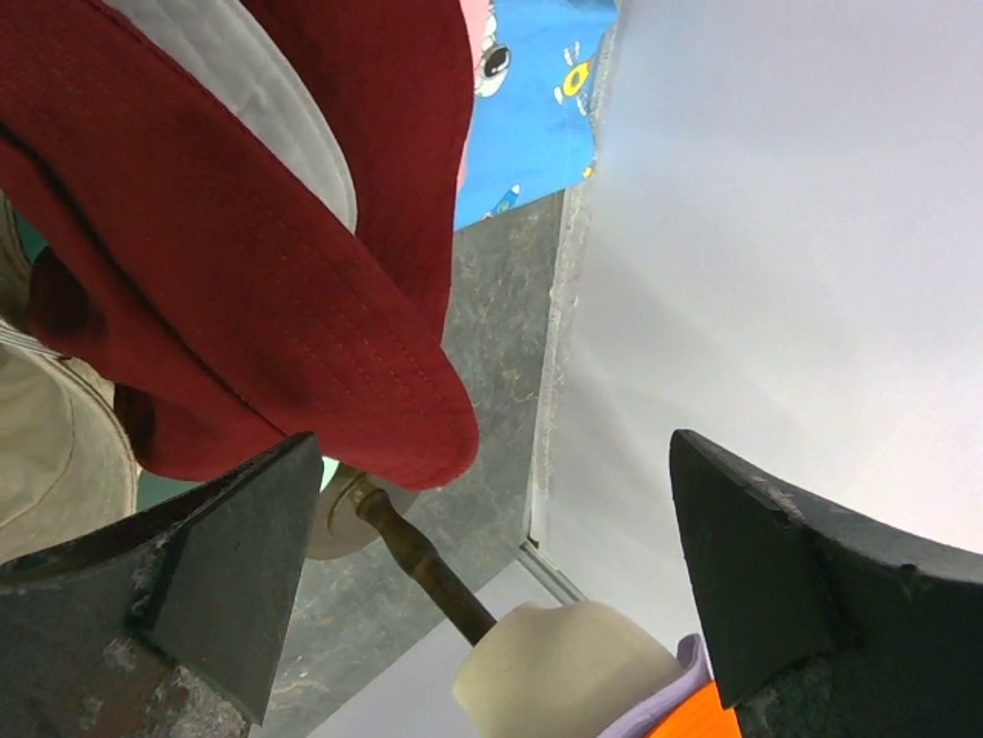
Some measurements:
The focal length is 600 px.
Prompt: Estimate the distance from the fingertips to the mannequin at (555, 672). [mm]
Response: About 311 mm

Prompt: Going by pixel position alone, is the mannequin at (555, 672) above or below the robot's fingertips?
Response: Below

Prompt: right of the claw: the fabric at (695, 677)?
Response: Yes

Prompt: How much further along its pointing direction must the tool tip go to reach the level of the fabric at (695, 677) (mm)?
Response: About 6 mm

